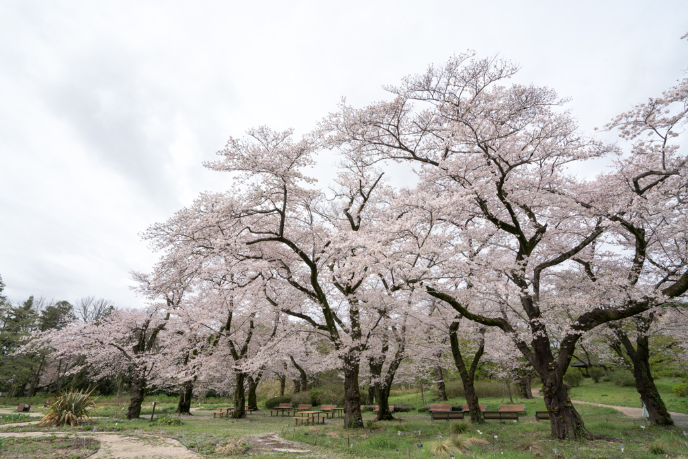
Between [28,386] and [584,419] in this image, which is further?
[28,386]

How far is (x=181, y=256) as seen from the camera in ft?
30.8

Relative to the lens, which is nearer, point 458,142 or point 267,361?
point 458,142

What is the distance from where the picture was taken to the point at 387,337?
13906 millimetres

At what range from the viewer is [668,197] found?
339 inches

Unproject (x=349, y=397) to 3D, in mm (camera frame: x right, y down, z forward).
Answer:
(199, 5862, 11109)

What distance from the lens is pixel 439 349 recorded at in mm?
14945

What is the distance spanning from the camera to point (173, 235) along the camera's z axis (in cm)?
927

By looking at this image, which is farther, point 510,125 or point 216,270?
point 216,270

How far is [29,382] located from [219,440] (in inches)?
1374

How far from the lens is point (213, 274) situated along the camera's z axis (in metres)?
13.9

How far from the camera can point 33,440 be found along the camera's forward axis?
739 centimetres

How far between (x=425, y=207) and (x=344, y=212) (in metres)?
5.28

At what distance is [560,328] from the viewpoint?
9.69m

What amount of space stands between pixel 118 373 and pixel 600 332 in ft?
104

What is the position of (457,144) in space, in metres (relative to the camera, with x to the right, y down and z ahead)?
(3.56, -2.64, 9.95)

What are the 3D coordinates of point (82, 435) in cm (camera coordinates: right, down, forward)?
(-698, 548, 849)

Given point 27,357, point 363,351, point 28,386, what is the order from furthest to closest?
1. point 28,386
2. point 27,357
3. point 363,351

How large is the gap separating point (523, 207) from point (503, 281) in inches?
97.3

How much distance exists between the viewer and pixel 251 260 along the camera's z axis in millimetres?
12930

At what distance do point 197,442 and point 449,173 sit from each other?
10230 mm

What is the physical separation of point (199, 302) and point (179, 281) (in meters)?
7.24

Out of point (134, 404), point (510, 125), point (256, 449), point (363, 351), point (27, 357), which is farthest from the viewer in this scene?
point (27, 357)
